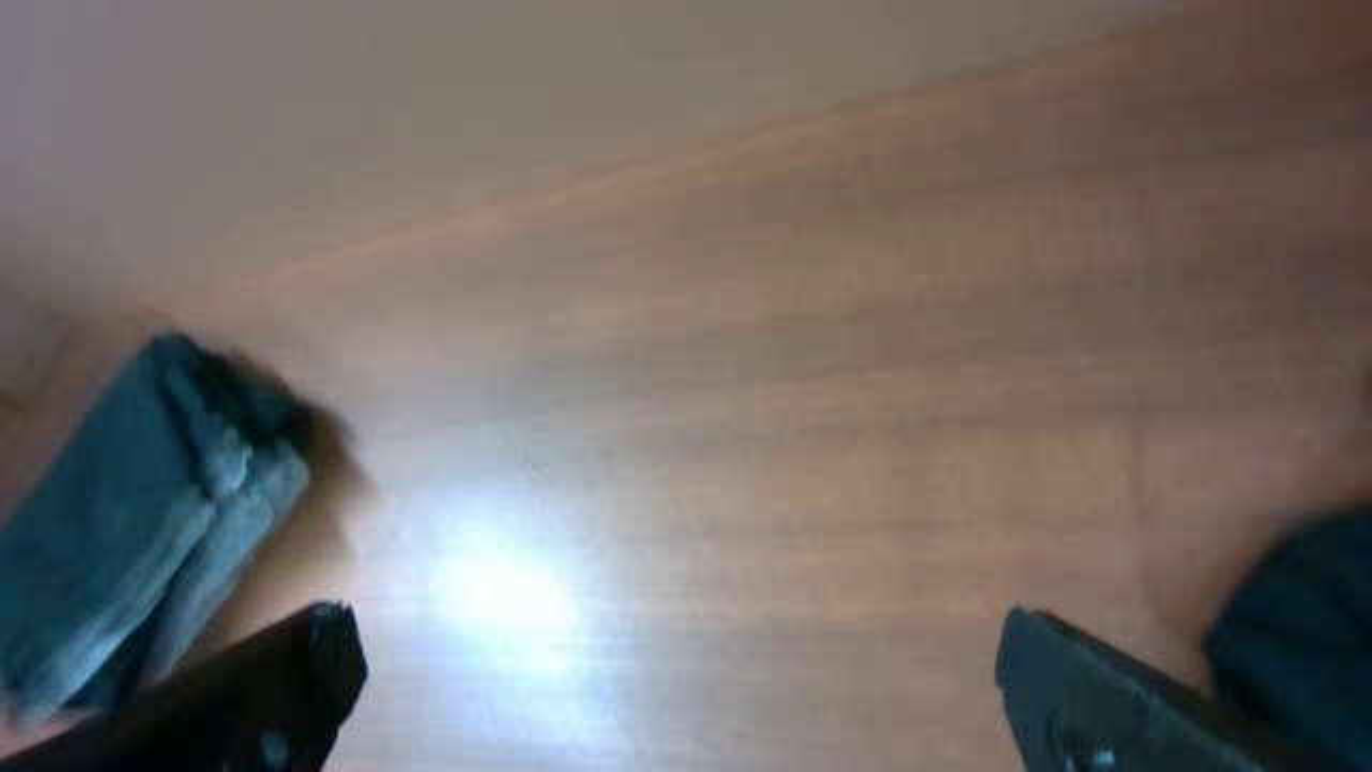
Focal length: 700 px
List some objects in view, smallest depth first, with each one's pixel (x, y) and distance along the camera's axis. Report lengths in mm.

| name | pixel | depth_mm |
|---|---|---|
| black cloth | [1291, 650] | 276 |
| black cloth | [144, 522] | 514 |

